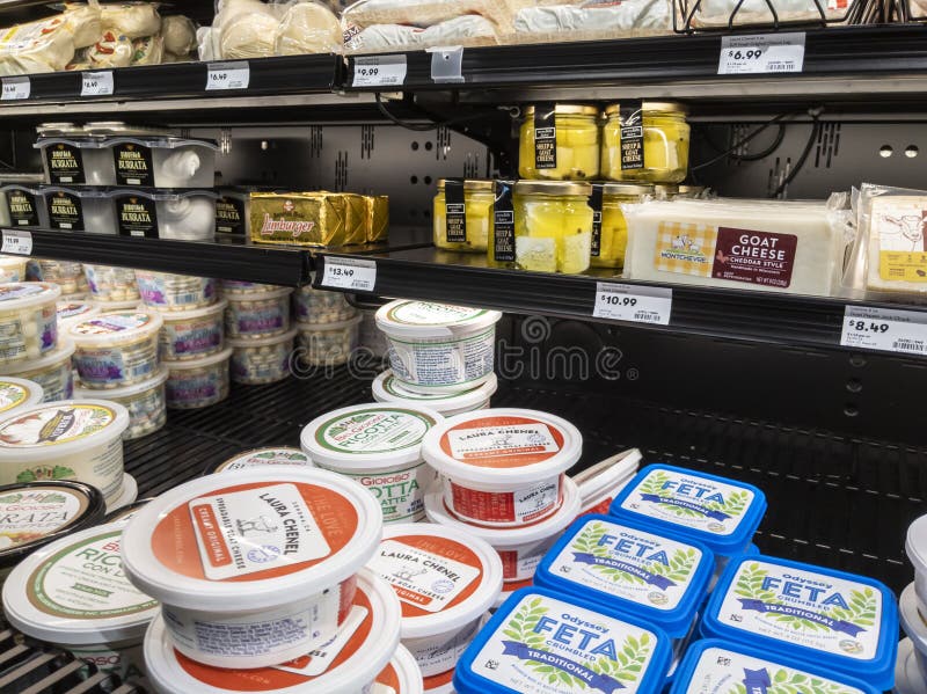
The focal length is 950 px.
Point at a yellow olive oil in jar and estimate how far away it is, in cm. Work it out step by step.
Pixel: (553, 226)
Edge pixels: (549, 181), (555, 271)
Size in the image = sqrt((555 - 549)^2 + (271 - 181)^2) = 90 px
Actual size: about 7.2 cm
Depth = focal length * actual size / size in the image = 950 * 7.2 / 90 = 76.0 cm
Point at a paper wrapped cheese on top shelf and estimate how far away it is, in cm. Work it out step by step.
Pixel: (739, 243)
Edge pixels: (628, 241), (844, 246)
Size in the image = sqrt((844 - 628)^2 + (246 - 241)^2) = 216 px
Actual size: about 15.7 cm
Depth = focal length * actual size / size in the image = 950 * 15.7 / 216 = 69.1 cm
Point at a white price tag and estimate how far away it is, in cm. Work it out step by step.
Pixel: (761, 53)
Edge pixels: (721, 57), (803, 50)
Size in the image = sqrt((803 - 721)^2 + (57 - 50)^2) = 82 px
Actual size: about 5.4 cm
Depth = focal length * actual size / size in the image = 950 * 5.4 / 82 = 62.6 cm
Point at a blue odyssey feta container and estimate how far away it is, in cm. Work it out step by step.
Pixel: (629, 571)
Edge pixels: (548, 553), (706, 590)
Size in the image = sqrt((706 - 548)^2 + (590 - 553)^2) = 162 px
Actual size: about 11.9 cm
Depth = focal length * actual size / size in the image = 950 * 11.9 / 162 = 69.8 cm
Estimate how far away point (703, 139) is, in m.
1.01
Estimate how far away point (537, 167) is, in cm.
84.0
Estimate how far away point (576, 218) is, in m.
0.76
